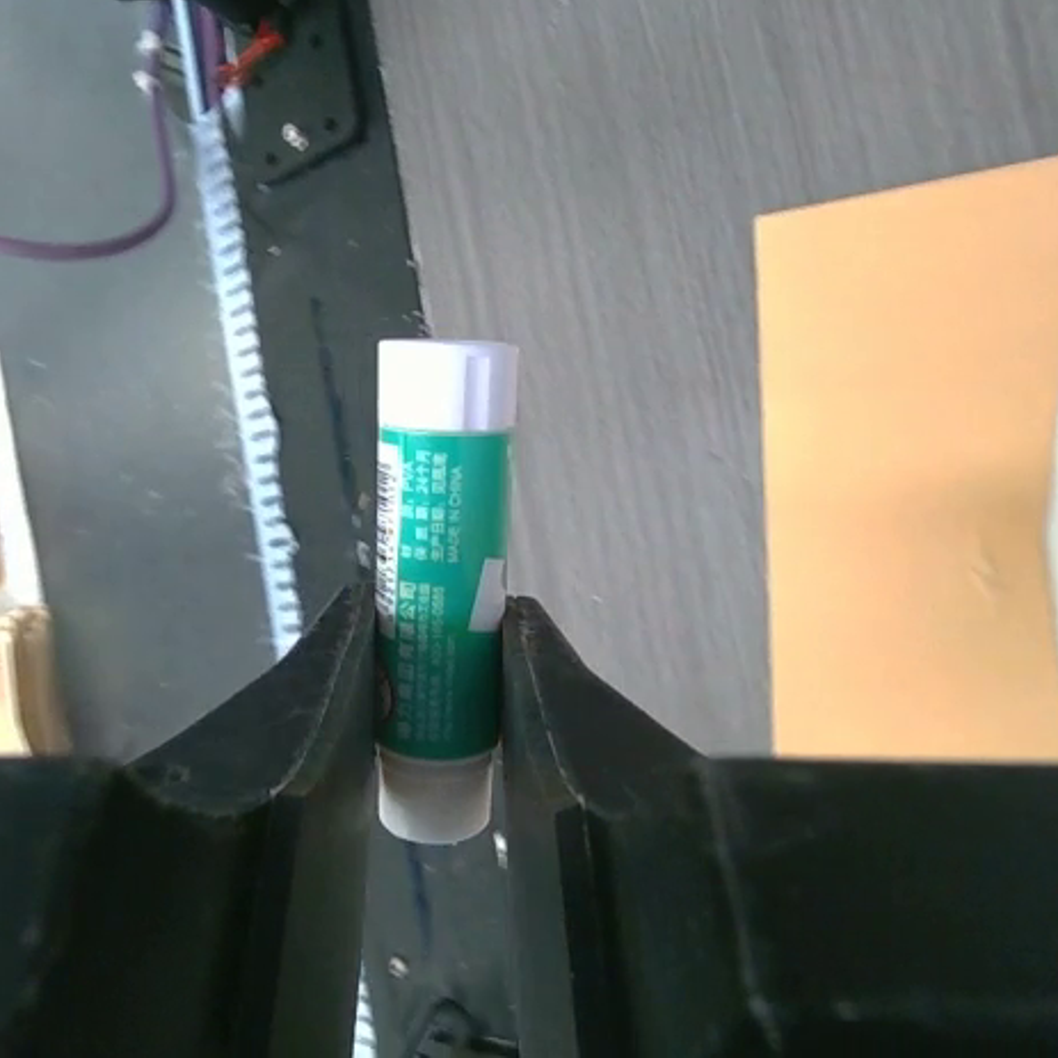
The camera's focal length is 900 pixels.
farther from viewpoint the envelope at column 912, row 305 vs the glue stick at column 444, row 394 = envelope
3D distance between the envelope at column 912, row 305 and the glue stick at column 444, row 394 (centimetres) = 22.0
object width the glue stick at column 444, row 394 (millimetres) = 18
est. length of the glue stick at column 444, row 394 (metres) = 0.073
